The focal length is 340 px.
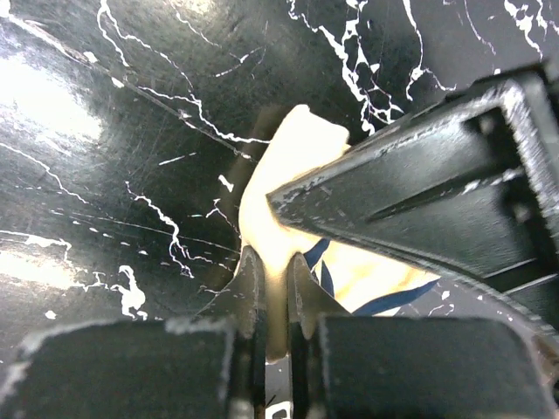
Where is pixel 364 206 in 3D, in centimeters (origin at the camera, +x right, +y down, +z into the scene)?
(2.9, -0.2, 12.1)

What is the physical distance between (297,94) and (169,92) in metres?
0.053

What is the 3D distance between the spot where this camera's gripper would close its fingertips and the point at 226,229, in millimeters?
27

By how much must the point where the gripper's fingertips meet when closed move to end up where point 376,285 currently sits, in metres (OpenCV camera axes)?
(0.055, 0.021, 0.045)

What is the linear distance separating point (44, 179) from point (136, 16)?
0.066 metres

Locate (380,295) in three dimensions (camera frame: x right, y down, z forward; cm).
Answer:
(5.7, 4.8, 19.9)

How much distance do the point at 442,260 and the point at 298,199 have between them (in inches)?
2.18

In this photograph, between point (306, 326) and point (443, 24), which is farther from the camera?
point (443, 24)

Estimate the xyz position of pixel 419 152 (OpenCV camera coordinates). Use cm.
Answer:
(4.4, -2.0, 11.1)

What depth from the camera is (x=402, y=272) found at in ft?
0.637

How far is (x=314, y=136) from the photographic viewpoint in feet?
0.447

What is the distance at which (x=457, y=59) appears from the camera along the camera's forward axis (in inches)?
6.95

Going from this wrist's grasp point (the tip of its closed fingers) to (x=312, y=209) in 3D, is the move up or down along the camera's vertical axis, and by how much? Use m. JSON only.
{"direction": "up", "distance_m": 0.021}

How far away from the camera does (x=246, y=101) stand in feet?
0.462

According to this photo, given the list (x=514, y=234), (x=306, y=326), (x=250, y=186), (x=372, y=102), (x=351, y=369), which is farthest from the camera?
(x=372, y=102)

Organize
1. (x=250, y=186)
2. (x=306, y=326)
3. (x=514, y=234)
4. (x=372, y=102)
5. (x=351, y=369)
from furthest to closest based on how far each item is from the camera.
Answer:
(x=372, y=102)
(x=250, y=186)
(x=514, y=234)
(x=306, y=326)
(x=351, y=369)

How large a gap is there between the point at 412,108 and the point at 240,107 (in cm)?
9.1

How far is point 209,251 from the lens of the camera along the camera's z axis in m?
0.152

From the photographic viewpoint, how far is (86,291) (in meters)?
0.136

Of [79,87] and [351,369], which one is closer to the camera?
[351,369]

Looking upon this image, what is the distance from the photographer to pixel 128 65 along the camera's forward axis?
0.398 ft

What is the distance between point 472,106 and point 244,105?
3.30 inches

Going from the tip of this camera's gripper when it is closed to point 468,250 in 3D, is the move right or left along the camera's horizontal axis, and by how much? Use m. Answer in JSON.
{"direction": "right", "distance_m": 0.066}

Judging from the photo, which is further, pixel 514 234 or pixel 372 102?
pixel 372 102

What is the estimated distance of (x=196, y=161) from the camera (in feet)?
0.458

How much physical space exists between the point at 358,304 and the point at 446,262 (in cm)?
8.5

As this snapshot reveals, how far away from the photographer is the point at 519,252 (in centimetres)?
11.4
